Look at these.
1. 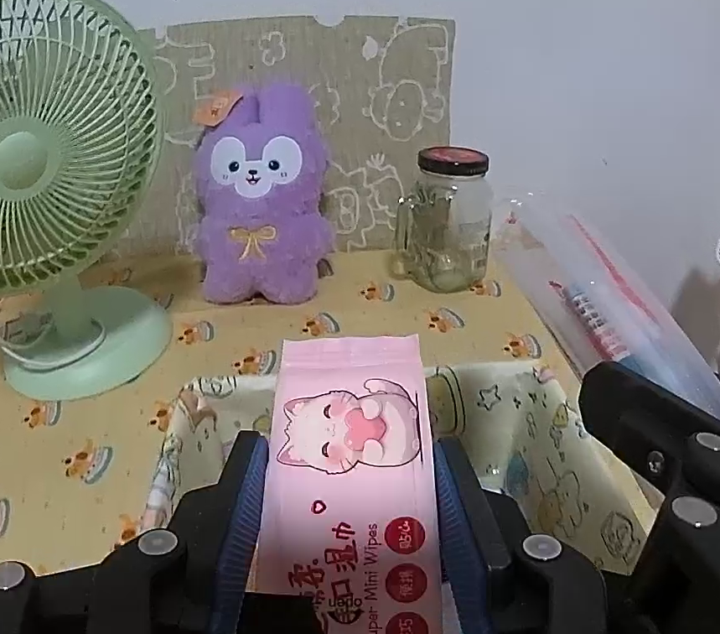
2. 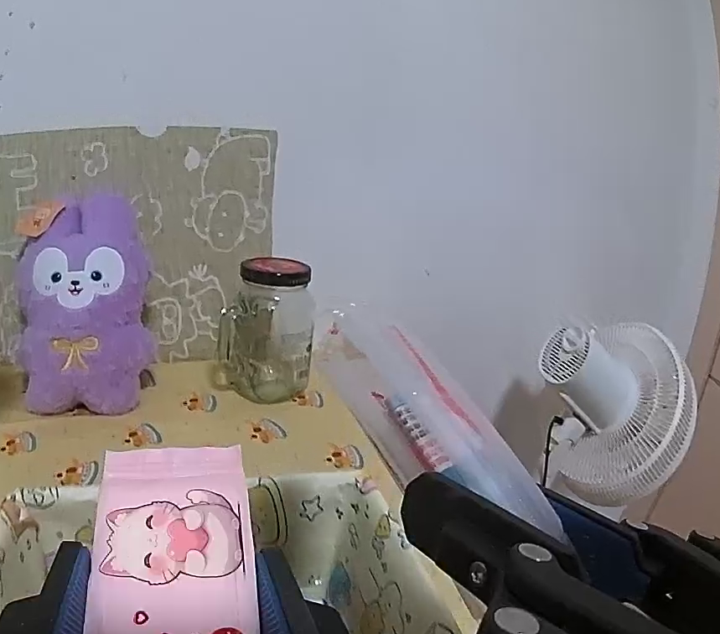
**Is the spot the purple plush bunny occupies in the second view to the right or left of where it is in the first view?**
Left.

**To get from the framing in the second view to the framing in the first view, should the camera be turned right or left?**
Left.

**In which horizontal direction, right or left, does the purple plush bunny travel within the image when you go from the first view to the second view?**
Left.

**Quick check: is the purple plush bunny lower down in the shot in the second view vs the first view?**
Yes.

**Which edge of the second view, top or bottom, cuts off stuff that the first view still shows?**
Bottom.

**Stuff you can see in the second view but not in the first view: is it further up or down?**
Up.

